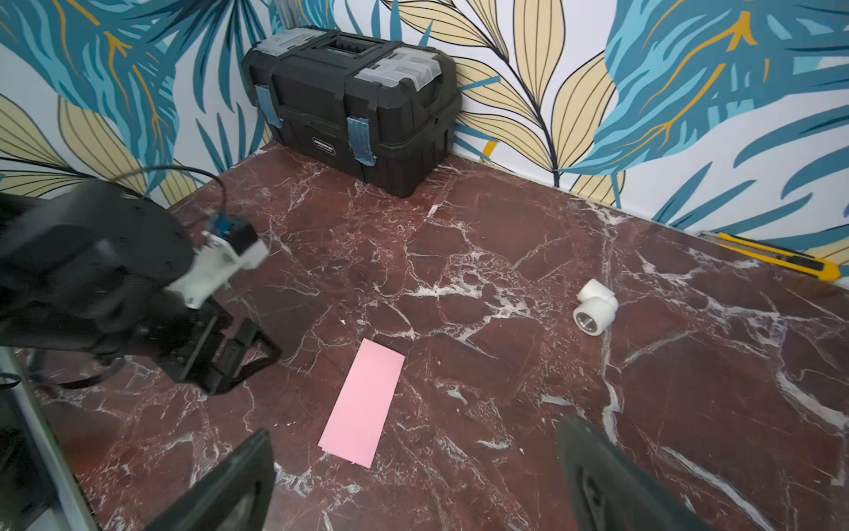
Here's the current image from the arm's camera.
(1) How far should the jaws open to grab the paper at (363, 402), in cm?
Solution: 6.5 cm
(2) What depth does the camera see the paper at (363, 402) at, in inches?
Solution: 14.2 in
